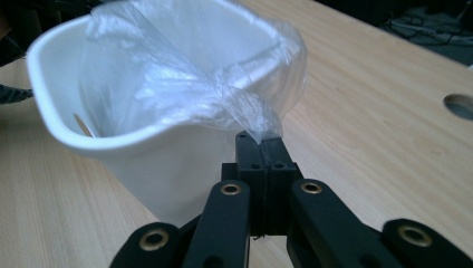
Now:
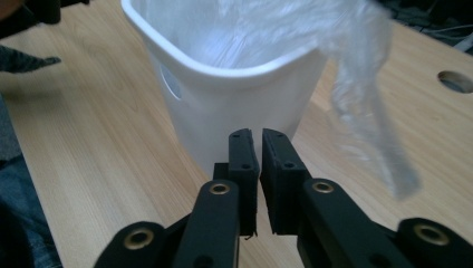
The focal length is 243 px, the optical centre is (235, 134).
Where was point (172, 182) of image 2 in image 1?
[127, 223]
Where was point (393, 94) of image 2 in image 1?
[387, 122]
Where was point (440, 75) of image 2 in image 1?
[447, 99]
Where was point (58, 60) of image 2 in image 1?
hidden
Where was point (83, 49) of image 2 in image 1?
hidden
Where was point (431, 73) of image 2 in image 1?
[436, 97]
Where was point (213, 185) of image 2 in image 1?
on the gripper
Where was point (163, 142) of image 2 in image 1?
hidden
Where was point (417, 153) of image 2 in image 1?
[410, 196]
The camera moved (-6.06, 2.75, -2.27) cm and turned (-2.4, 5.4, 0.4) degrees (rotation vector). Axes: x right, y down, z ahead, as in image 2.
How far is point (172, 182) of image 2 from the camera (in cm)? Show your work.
Match in image 1: (127, 223)
Lens distortion: small
Without the rotation = (127, 223) rotated by (2.4, -5.4, -0.4) degrees = (101, 216)
Shift in x = 101 - 172 = -71 px
Pixels from centre = 101 - 235 = -134 px
Depth = (focal length × move right - pixels from centre × move ahead) / shift = (243 × (-6.06) - (-134) × (-2.27)) / (-71) = (-1472.58 - 304.18) / (-71) = -1776.76 / (-71) = 25.0 cm
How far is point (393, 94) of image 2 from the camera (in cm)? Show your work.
Match in image 1: (387, 122)
Lens distortion: small
Without the rotation = (387, 122) rotated by (2.4, -5.4, -0.4) degrees = (357, 112)
Shift in x = 357 - 393 = -36 px
Pixels from centre = 357 - 235 = 122 px
Depth = (focal length × move right - pixels from centre × move ahead) / shift = (243 × (-6.06) - 122 × (-2.27)) / (-36) = (-1472.58 - (-276.94)) / (-36) = -1195.64 / (-36) = 33.2 cm
